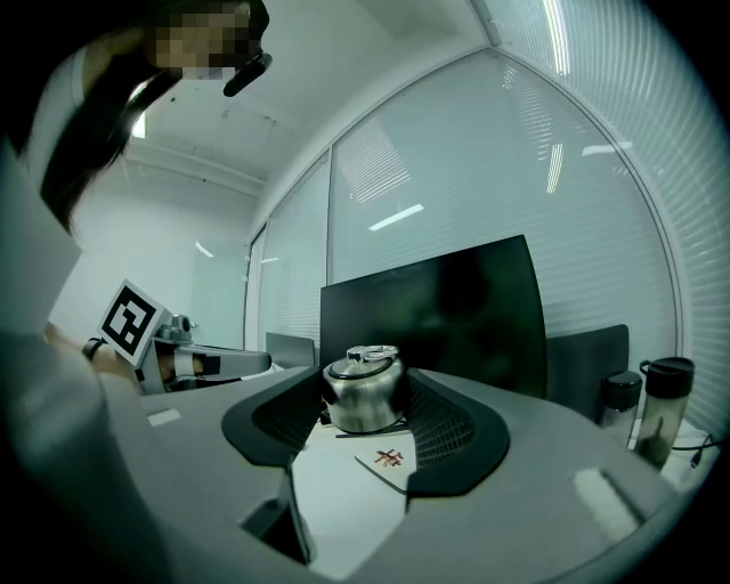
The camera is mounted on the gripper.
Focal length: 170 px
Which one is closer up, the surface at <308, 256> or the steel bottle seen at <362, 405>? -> Going with the steel bottle seen at <362, 405>.
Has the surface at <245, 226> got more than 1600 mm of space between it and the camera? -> yes
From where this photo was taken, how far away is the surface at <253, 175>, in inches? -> Estimated at 92.1 in.
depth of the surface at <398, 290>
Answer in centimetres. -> The surface at <398, 290> sits about 42.0 cm away.
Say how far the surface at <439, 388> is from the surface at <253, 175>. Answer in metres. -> It comes to 3.537 m.
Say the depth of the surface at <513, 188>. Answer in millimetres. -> Close to 371 mm.
